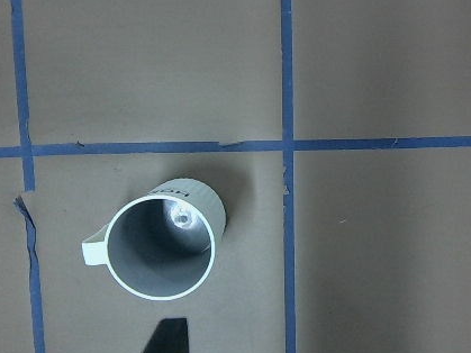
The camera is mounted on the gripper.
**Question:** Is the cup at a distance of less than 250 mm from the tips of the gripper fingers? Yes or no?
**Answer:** no

